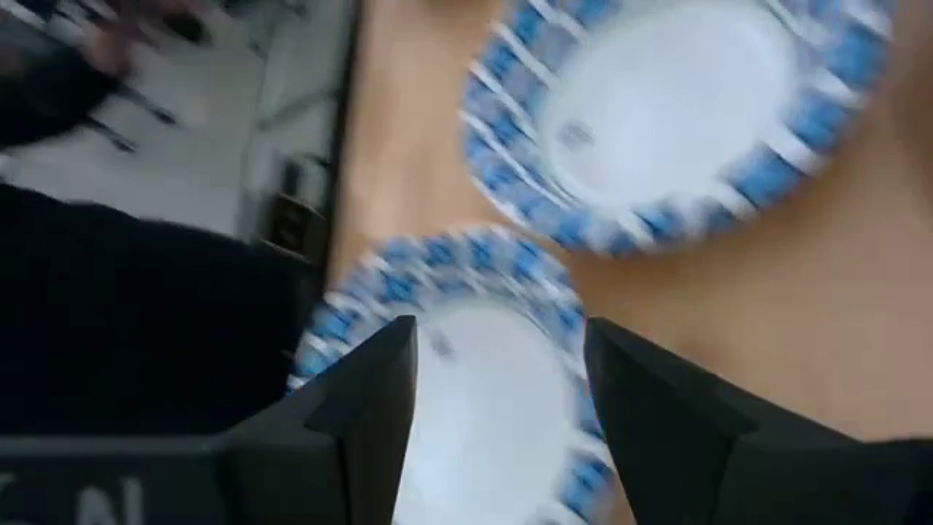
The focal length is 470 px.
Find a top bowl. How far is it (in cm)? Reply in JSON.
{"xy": [656, 110], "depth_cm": 24.5}
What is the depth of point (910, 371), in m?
0.156
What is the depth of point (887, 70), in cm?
18.9
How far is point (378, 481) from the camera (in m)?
0.071
